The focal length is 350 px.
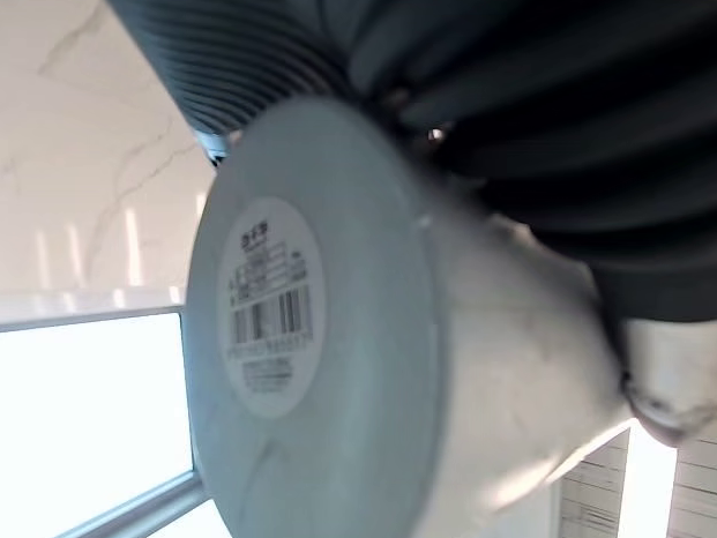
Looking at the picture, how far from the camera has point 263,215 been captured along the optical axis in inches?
2.80

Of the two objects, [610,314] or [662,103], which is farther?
[610,314]

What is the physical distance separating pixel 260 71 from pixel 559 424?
0.284 ft

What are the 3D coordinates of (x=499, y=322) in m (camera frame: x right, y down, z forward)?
(0.022, 0.008, 0.054)

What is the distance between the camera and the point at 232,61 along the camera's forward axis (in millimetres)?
67

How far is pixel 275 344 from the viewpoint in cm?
6.9

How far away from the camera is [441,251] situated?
50mm

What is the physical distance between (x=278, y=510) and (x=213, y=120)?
0.275 feet

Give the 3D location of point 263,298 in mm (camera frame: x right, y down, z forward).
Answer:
(-19, 6, 71)

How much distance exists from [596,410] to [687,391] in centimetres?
1.8

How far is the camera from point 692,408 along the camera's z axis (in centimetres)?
6.8

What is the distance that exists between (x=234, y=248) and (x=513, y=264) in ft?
0.188

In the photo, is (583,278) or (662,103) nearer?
(662,103)

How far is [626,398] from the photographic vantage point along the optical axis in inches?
2.90

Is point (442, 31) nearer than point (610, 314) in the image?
Yes

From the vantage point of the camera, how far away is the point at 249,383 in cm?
7.4

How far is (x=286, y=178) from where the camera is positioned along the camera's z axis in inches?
2.62

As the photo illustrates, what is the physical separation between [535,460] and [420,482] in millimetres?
25

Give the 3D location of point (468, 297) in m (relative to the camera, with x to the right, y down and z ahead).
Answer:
(0.016, 0.004, 0.051)

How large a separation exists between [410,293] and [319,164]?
0.092 feet

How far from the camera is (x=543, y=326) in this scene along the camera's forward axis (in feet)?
0.196
